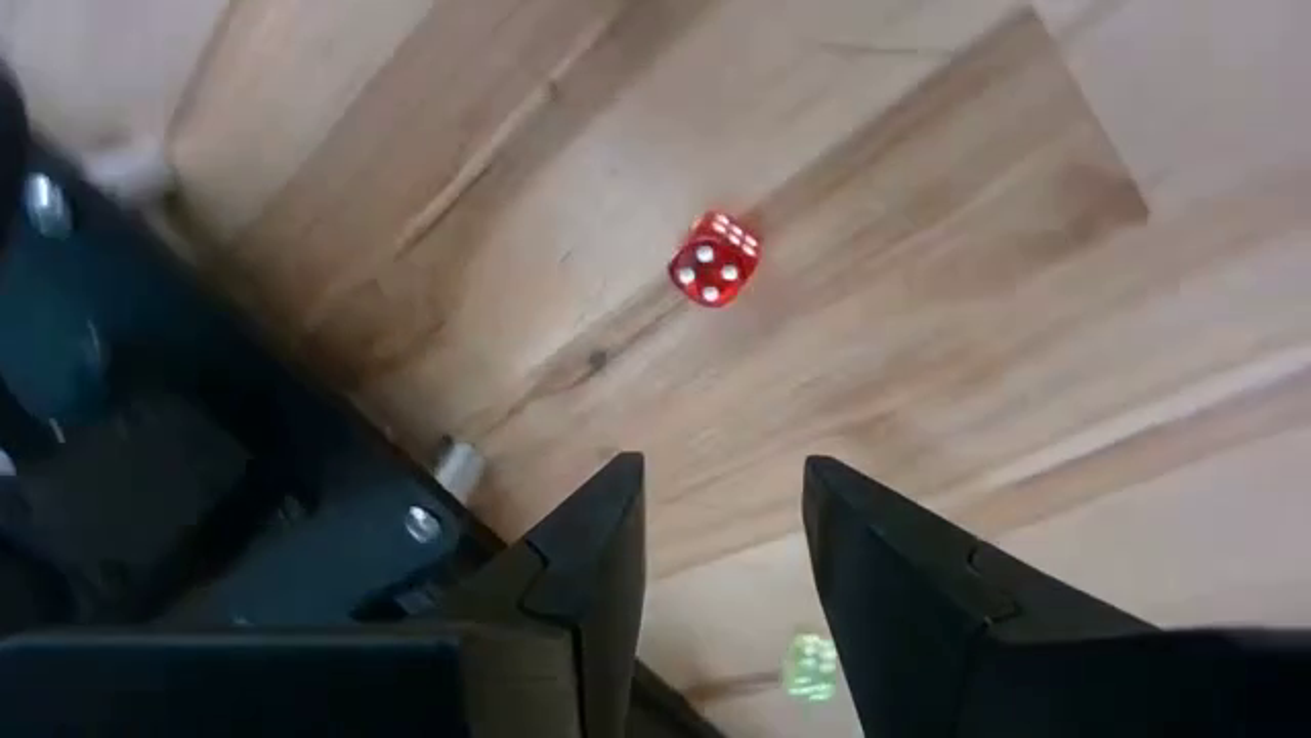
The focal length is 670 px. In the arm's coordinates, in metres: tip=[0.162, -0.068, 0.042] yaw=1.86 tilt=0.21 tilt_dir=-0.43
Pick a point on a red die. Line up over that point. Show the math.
Red die: pixel (713, 259)
Going straight down, the gripper lands at: (735, 349)
Offset right in the image ≈ -0.005 m
Offset up in the image ≈ 0.025 m
Image right, in the arm's axes = (cos(yaw), sin(yaw)) = (cos(1.86), sin(1.86)) = (-0.285, 0.958)
Image up, in the arm's axes = (-sin(yaw), cos(yaw)) = (-0.958, -0.285)
Move = offset right · image right + offset up · image up = -0.005 · (-0.285, 0.958) + 0.025 · (-0.958, -0.285) = (-0.023, -0.012) m
Target = tip + move = (0.162, -0.068) + (-0.023, -0.012) = (0.139, -0.080) m
Distance to move = √((-0.023)² + (-0.012)²) = 0.026 m
Already lined up (within 0.02 m)? 0.026 ≥ 0.02, so no
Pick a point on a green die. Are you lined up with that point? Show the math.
Green die: pixel (812, 663)
Going straight down, the gripper lands at: (735, 349)
Offset right in the image ≈ 0.030 m
Offset up in the image ≈ -0.112 m
Image right, in the arm's axes = (cos(yaw), sin(yaw)) = (cos(1.86), sin(1.86)) = (-0.285, 0.958)
Image up, in the arm's axes = (-sin(yaw), cos(yaw)) = (-0.958, -0.285)
Move = offset right · image right + offset up · image up = 0.030 · (-0.285, 0.958) + (-0.112) · (-0.958, -0.285) = (0.099, 0.061) m
Target = tip + move = (0.162, -0.068) + (0.099, 0.061) = (0.261, -0.007) m
Distance to move = √(0.099² + 0.061²) = 0.116 m
Lined up (within 0.02 m)? 0.116 ≥ 0.02, so no
